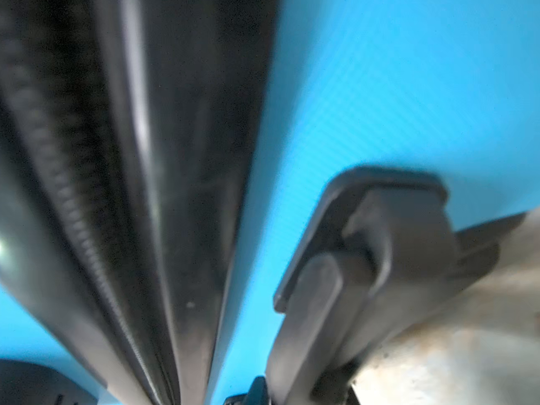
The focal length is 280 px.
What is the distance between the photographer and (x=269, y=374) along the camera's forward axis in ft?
0.242

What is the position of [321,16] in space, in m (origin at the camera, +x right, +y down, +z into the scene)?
(0.008, -0.024, 0.041)

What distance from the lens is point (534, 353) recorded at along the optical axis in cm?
7.0

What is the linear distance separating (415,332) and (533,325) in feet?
0.166

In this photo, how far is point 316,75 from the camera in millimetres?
44

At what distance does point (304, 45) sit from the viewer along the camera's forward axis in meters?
0.043

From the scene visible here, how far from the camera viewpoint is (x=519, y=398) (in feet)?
0.234

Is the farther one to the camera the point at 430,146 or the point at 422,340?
the point at 422,340

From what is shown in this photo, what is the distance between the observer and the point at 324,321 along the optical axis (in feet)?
0.168

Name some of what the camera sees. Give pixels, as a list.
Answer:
- handle (319, 309)
- zip (81, 223)

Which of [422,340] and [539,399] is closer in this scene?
[539,399]

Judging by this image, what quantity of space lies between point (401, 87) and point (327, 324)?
41 mm

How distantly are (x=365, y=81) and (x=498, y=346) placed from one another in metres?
0.092

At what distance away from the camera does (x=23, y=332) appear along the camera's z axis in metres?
0.081

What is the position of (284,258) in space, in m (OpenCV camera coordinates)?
(0.004, 0.013, 0.065)

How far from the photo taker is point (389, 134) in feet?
0.155

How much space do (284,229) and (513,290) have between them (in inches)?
3.01
